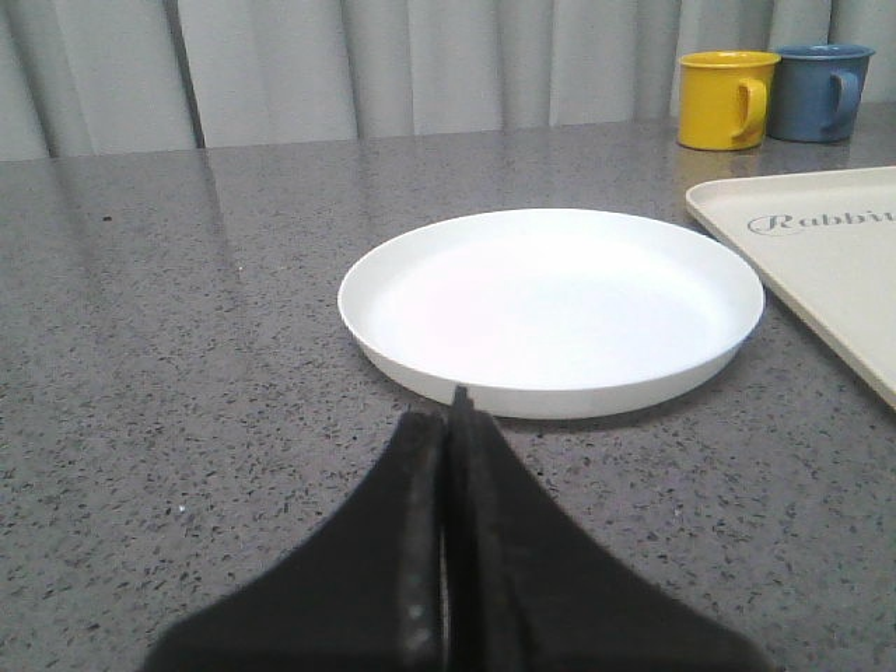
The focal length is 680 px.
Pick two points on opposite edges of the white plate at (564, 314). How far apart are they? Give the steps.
Actual span ≈ 17.2 cm
Opposite edges: (340, 314), (760, 314)
Span in the image = 760 − 340 = 420 px
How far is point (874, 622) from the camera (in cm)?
16.9
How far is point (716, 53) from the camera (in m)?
0.593
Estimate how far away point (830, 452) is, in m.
0.227
